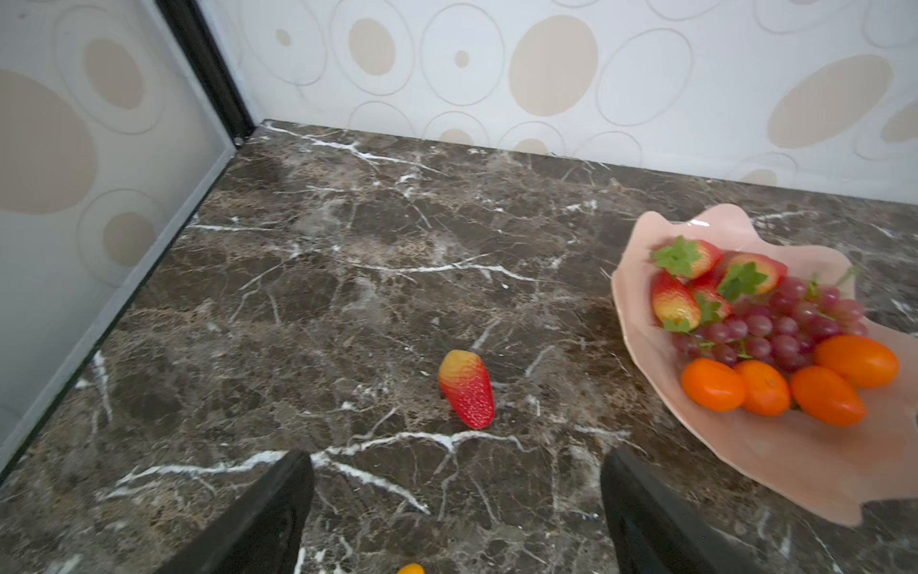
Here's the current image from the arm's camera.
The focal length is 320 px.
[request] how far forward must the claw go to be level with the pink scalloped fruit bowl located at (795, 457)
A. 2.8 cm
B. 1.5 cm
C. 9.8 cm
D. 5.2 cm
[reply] C
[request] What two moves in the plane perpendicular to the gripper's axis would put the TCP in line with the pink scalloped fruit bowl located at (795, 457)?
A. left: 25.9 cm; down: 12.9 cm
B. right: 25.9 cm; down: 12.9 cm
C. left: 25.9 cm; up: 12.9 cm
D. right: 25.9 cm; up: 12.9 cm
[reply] B
